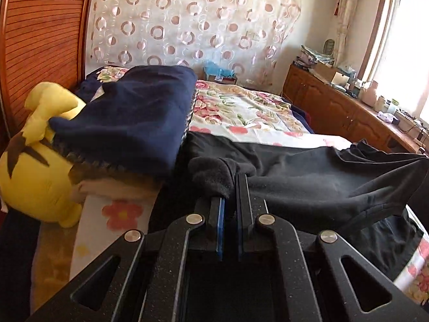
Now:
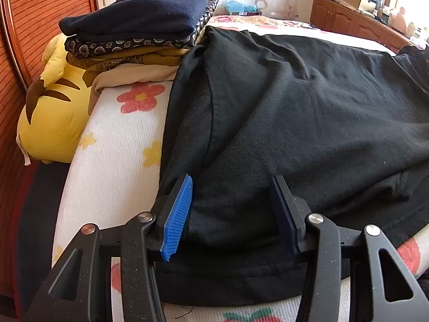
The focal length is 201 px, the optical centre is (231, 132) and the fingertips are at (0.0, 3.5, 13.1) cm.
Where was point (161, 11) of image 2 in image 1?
[145, 154]
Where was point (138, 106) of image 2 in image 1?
[122, 225]
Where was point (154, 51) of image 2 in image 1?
[136, 176]
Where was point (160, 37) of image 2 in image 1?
[143, 173]
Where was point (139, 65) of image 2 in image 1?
[122, 183]
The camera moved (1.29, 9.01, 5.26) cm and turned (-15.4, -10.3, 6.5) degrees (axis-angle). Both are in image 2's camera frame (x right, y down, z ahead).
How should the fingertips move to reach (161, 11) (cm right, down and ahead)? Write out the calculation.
In image 1: (145, 154)
Lens distortion: too large to triangulate
Depth by eye: about 15.8 cm
Right of the camera: about -6.7 cm
Down from the camera: about -11.5 cm
From the fingertips = (right, down, depth) - fingertips = (-6.7, -11.5, 15.8) - (0.0, 3.5, 13.1) = (-6.7, -15.0, 2.7) cm
Between the fingers? no
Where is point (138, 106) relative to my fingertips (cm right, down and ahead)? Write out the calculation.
In image 1: (122, 225)
Lens distortion: too large to triangulate
Depth by eye: about 18.5 cm
Right of the camera: about -9.3 cm
Down from the camera: about -2.5 cm
From the fingertips = (right, down, depth) - fingertips = (-9.3, -2.5, 18.5) - (0.0, 3.5, 13.1) = (-9.3, -6.0, 5.4) cm
Between the fingers? no
